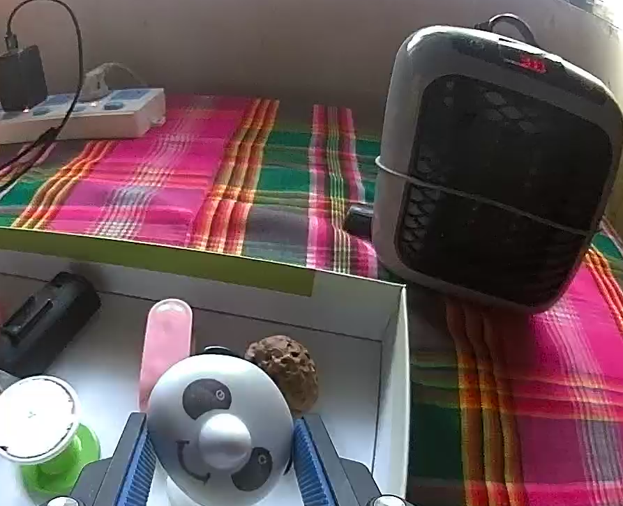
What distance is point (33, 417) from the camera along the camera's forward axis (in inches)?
4.20

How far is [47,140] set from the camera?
1.035 ft

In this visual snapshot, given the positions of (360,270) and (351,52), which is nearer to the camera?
(360,270)

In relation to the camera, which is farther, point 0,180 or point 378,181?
point 0,180

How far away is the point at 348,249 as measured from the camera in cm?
24.1

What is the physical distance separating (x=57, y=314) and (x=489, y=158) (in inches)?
7.75

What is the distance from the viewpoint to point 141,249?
0.176 metres

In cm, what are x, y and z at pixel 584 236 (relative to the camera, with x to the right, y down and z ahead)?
(13.2, -1.3, 17.7)

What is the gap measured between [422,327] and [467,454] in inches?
2.65

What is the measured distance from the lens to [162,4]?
0.431 metres

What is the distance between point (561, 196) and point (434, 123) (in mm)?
67

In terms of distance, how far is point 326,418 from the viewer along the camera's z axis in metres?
0.158

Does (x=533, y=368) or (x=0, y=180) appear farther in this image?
(x=0, y=180)

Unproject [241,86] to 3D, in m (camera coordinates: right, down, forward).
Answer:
(-0.076, -0.203, 0.491)

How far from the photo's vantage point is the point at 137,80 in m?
0.431

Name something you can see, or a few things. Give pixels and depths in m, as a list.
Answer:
- grey panda-faced ball (220, 433): 0.095 m

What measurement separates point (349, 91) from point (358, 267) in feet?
1.076

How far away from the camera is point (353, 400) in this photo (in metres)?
0.166
